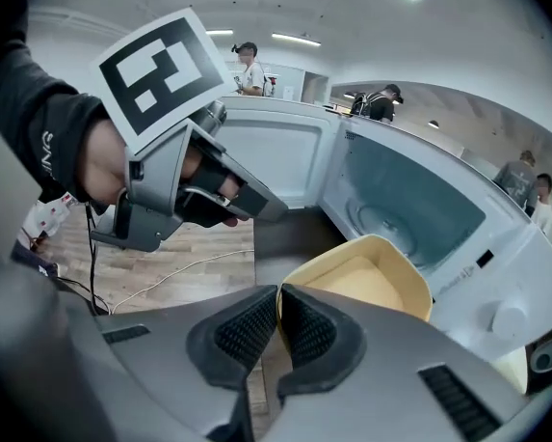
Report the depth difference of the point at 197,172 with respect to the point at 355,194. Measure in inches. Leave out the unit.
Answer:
-11.4
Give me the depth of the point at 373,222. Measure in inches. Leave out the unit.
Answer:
12.5
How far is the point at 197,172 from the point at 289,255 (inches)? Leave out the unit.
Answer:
9.5
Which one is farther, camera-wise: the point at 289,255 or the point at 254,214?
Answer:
point at 289,255
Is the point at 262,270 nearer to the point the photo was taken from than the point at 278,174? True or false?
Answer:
true
